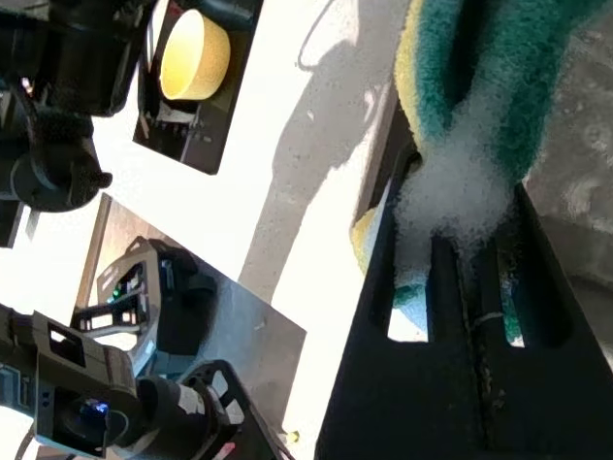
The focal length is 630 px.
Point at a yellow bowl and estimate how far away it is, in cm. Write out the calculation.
Location: (198, 44)
Endpoints: (188, 100), (202, 15)
Span in the image = √((202 - 188)² + (100 - 15)²) = 86 px
True span ≈ 11.3 cm
Distance = focal length × true span / span in the image = 630 × 11.3 / 86 = 82.8 cm
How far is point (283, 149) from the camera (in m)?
0.71
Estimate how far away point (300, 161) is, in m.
0.68
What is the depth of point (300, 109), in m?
0.70
